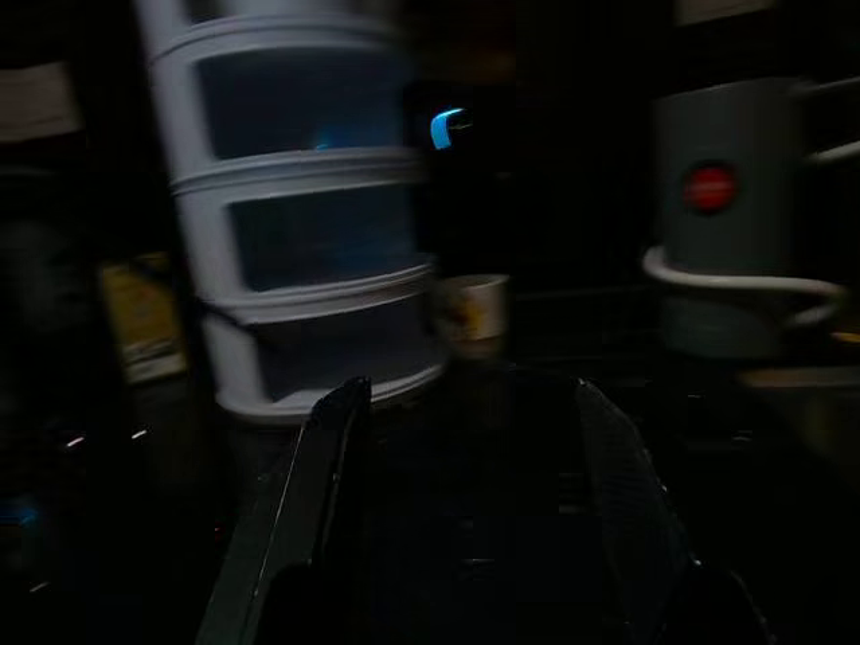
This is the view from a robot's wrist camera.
In reality, the small cup at (470, 301) is 0.077 m wide.
The small cup at (470, 301) lies at roughly 0.575 m from the camera.
